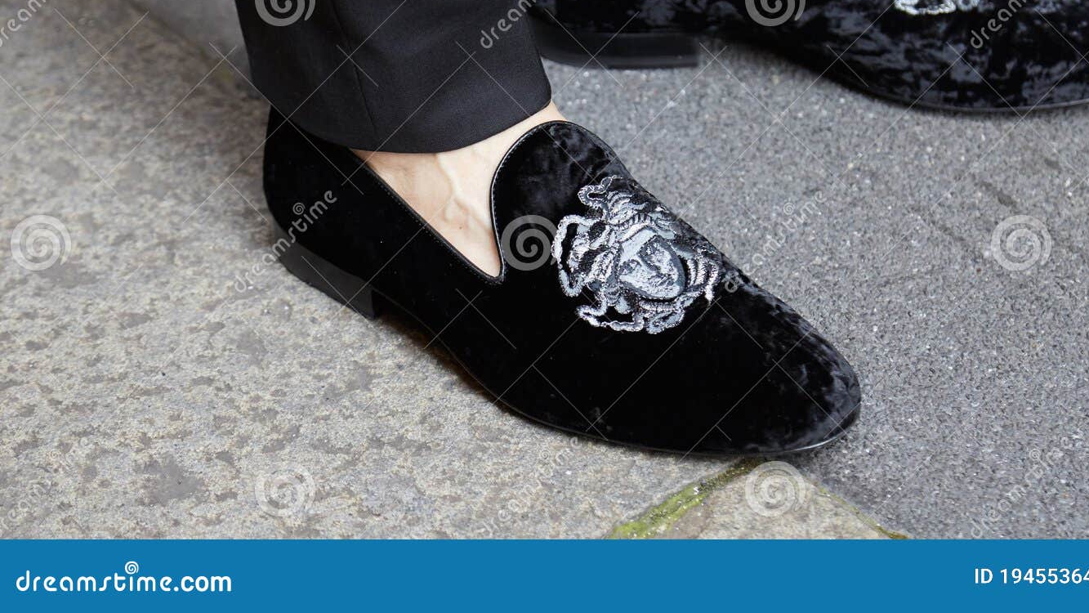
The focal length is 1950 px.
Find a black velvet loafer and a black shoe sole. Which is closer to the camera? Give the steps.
Black velvet loafer: at (838, 18), depth: about 88.8 cm
Black shoe sole: at (378, 307), depth: about 79.4 cm
Comparison: 79.4 < 88.8
Answer: black shoe sole
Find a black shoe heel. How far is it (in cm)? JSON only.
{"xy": [614, 46], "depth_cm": 92.6}
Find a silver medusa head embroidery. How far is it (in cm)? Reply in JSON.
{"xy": [631, 259], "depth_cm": 73.9}
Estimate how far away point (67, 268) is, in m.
0.810
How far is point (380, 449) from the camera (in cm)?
74.4
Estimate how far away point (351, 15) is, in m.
0.722
